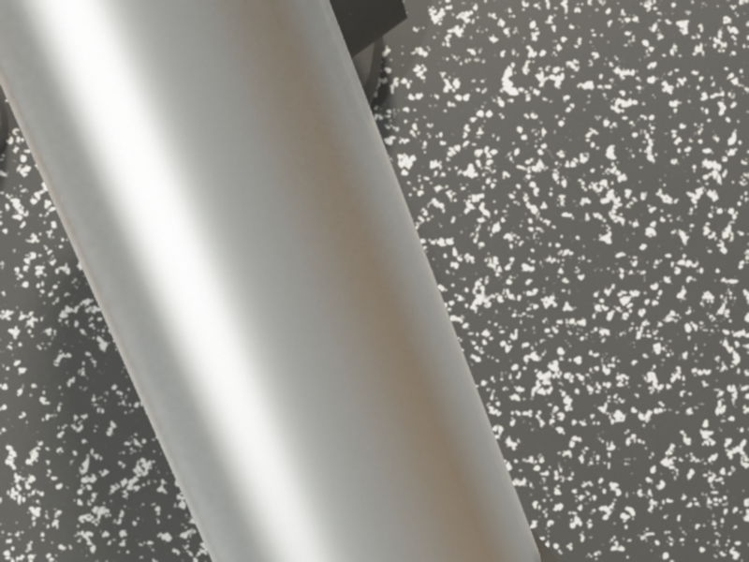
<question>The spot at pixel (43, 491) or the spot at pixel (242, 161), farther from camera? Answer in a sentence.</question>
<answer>The spot at pixel (43, 491) is further.</answer>
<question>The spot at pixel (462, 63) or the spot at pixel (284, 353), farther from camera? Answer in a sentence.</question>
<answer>The spot at pixel (462, 63) is further.</answer>
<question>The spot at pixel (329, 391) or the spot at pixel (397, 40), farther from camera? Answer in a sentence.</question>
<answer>The spot at pixel (397, 40) is further.</answer>
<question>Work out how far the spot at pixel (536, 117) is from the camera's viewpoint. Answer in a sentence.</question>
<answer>It's about 90.2 cm away.</answer>
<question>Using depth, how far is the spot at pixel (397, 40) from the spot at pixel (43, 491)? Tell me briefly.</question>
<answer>Roughly 26.1 cm.</answer>
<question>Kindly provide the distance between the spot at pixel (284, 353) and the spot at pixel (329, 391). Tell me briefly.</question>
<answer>Estimated: 1.5 cm.</answer>
